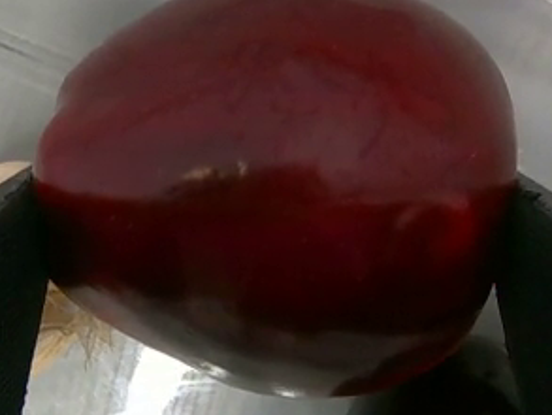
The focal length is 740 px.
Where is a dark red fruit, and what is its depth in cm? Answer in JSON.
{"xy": [274, 168], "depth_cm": 11.1}
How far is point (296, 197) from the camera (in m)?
0.111
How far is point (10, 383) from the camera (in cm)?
11.7
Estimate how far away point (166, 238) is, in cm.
11.4
